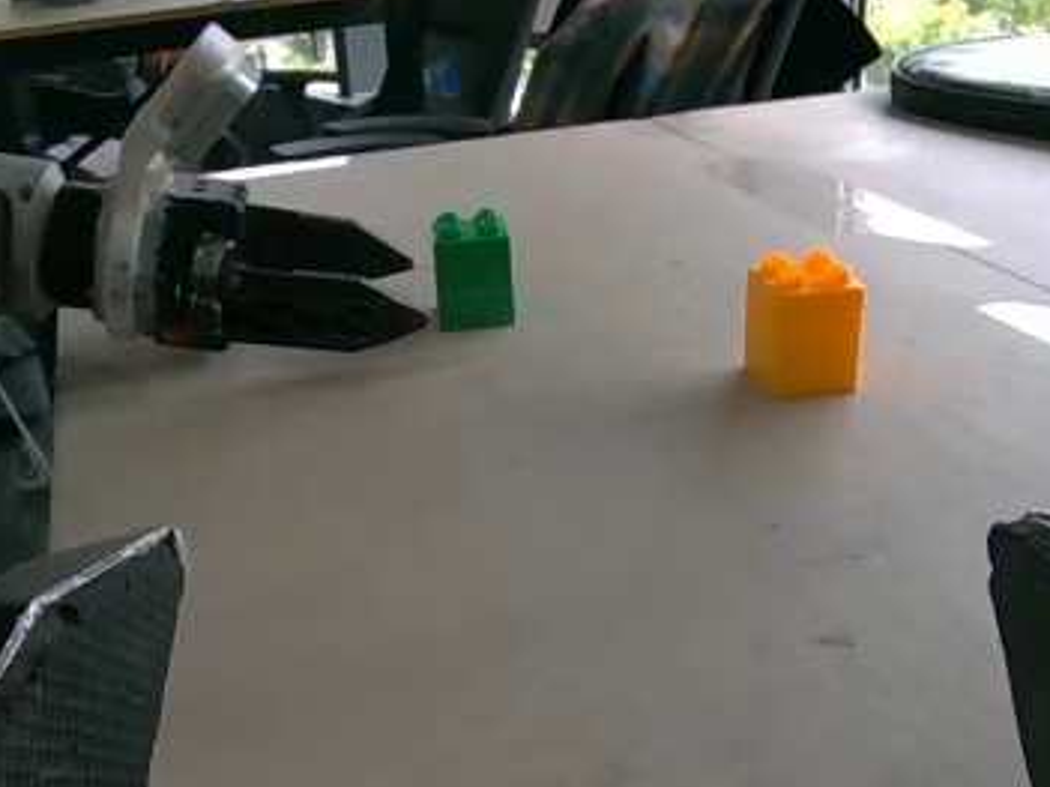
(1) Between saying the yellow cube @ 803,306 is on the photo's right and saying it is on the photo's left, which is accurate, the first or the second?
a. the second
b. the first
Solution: b.
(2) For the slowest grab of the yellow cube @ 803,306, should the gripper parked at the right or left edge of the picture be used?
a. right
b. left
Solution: b.
